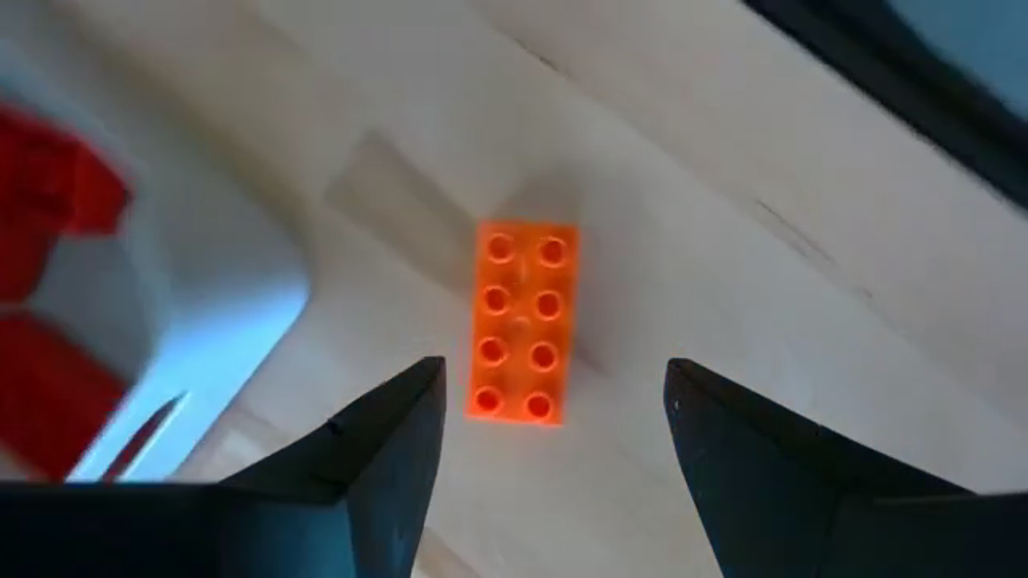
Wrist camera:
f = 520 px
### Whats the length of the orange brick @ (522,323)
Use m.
0.064 metres

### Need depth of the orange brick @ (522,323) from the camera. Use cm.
16.3 centimetres

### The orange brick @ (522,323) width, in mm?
31 millimetres

